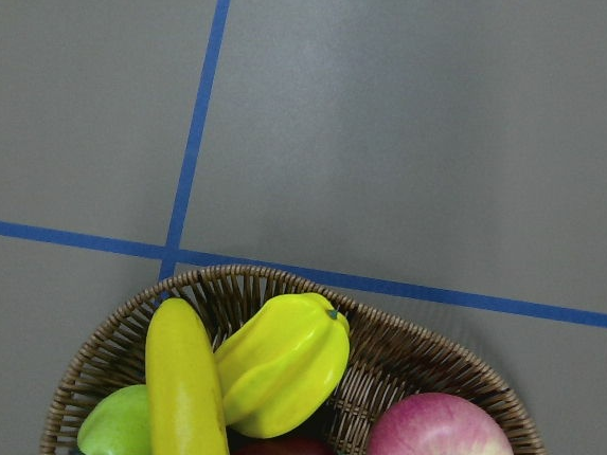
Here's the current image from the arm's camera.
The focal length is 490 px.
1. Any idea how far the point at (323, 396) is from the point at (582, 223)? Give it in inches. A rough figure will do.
About 9 in.
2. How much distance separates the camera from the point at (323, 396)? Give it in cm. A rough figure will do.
About 28 cm.
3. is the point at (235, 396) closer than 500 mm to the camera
Yes.
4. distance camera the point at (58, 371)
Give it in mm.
About 343 mm.
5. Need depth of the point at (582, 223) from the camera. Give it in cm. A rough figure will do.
About 36 cm.
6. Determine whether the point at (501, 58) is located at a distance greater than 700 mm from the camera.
No.
